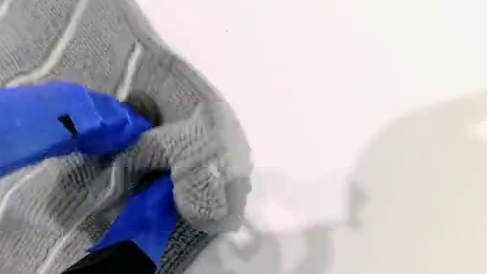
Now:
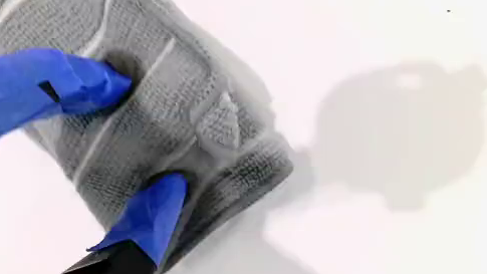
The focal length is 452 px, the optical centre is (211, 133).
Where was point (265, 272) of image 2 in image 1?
out of view
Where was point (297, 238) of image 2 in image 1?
out of view
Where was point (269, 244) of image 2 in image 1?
out of view
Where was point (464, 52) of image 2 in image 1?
out of view
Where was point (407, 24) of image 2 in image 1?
out of view
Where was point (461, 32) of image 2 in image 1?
out of view
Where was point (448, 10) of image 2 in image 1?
out of view
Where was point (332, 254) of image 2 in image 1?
out of view
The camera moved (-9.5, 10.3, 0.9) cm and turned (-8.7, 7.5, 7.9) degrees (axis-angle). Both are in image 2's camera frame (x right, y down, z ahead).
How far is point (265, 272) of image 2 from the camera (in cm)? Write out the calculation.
Same point in image 1: out of view, so can't triangulate
Depth ≈ 18.9 cm
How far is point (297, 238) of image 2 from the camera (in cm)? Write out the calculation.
Same point in image 1: out of view, so can't triangulate
Depth ≈ 18.5 cm
